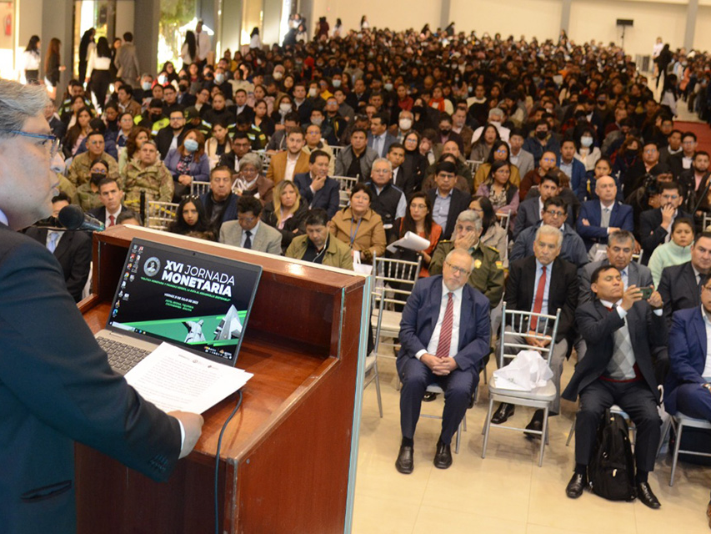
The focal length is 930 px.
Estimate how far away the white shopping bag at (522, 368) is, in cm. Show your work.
Edges: (492, 374), (552, 374)
Actual size parallel to the image plane ≈ 32.4 cm
Size in pixels = 552 - 492 = 60 px
Distance from the camera = focal length · actual size / size in pixels = 930 · 32.4 / 60 = 502.2 cm
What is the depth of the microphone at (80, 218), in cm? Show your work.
Edges: (64, 206), (100, 231)
Actual size parallel to the image plane ≈ 9.8 cm
Size in pixels = √((100 - 64)² + (231 - 206)²) = 44 px
Distance from the camera = focal length · actual size / size in pixels = 930 · 9.8 / 44 = 207.1 cm
